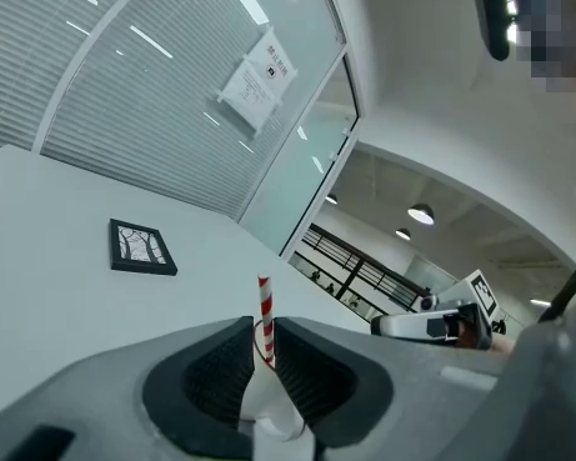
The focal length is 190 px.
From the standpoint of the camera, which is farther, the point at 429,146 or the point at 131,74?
the point at 429,146

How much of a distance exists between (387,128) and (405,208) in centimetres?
293.8

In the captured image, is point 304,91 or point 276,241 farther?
point 276,241

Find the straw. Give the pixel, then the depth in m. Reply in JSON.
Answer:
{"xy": [266, 306], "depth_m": 0.103}

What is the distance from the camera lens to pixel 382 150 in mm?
1996

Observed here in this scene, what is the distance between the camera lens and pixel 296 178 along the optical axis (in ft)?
5.354

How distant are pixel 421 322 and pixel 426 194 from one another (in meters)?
4.766

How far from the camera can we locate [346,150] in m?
2.021

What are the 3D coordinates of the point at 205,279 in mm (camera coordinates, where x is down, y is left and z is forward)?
(100, 166, 354)

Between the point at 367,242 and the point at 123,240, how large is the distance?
521.2 centimetres

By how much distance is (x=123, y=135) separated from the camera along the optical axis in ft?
1.605

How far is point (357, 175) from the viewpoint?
4.557m

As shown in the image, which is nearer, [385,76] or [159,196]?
[159,196]

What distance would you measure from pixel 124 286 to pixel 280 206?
4.883ft

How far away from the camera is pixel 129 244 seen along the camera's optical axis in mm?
272

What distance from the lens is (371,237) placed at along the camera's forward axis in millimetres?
4855

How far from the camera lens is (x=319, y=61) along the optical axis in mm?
1022

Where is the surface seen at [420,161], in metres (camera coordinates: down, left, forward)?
(-0.729, -1.438, 1.779)
